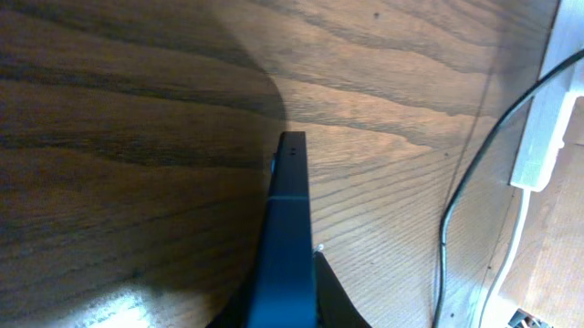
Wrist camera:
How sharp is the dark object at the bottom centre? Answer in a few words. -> Blurry and out of focus.
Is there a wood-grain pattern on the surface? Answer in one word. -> Yes
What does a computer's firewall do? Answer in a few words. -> Filters network traffic.
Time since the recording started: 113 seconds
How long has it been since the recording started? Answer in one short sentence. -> It has been 113 seconds since the recording started.
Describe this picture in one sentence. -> A dark, blurry gripper part reaches over a brown wood-grain surface, with a long white object and a black and a white cable on the right.
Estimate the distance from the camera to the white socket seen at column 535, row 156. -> Approx. 29.8 cm.
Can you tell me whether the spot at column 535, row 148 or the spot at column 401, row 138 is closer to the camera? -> The spot at column 401, row 138.
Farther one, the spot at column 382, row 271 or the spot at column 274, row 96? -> The spot at column 382, row 271.
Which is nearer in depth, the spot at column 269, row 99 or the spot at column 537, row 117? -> The spot at column 269, row 99.
